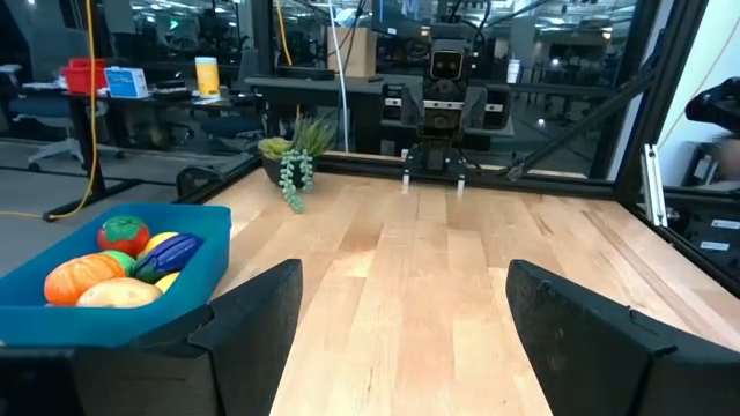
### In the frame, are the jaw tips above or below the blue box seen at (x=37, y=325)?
Above.

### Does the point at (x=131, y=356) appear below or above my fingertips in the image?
Below.

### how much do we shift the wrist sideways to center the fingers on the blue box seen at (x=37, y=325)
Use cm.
23.0 centimetres to the left.

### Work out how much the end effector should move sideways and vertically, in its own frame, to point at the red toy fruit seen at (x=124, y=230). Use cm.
25.7 centimetres to the left and 8.7 centimetres down.

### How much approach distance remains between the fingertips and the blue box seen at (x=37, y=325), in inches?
Approximately 4.1 inches.

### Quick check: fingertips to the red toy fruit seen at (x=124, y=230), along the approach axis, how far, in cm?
Approximately 24.0 centimetres.

